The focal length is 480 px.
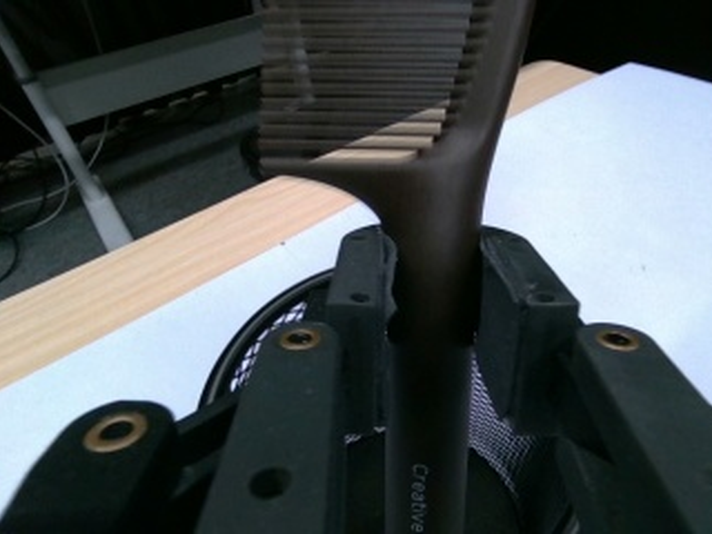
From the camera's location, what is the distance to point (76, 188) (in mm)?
1635

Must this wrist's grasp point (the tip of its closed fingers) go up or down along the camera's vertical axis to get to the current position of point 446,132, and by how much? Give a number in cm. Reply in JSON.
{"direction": "up", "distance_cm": 2.9}

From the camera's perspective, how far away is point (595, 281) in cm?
25.1

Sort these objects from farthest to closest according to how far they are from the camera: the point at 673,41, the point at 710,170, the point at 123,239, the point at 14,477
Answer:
the point at 123,239, the point at 673,41, the point at 710,170, the point at 14,477

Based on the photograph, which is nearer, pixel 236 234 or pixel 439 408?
pixel 439 408

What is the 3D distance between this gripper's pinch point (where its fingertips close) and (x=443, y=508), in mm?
56

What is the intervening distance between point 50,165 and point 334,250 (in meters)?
1.790

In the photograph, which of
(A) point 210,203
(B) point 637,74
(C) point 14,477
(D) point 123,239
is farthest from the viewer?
(A) point 210,203

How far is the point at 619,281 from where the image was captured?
24.9 centimetres

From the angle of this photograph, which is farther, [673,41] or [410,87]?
[673,41]

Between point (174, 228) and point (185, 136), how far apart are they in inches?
65.05

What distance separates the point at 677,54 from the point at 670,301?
3.441 feet

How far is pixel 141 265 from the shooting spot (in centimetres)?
32.3

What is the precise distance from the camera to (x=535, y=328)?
76 mm

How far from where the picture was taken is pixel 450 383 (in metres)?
0.103

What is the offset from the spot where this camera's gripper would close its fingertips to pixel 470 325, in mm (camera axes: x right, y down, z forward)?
(5, 11, -8)

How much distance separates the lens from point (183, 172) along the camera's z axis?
1673 mm

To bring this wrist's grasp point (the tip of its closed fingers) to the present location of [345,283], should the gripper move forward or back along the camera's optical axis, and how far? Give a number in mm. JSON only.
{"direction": "back", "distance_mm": 26}

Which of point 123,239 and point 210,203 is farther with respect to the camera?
point 210,203

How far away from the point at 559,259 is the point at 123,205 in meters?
1.546

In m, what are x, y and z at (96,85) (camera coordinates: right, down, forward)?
(-0.709, -0.499, 1.388)

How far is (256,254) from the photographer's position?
0.313 m

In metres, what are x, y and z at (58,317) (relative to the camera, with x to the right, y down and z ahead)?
(-0.175, 0.030, 0.301)

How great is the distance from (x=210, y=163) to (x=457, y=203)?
5.637 ft

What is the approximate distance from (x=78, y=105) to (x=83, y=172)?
7.51 inches

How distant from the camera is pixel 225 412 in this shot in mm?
74

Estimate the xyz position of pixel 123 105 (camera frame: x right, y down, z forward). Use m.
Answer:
(-0.671, -0.468, 1.459)
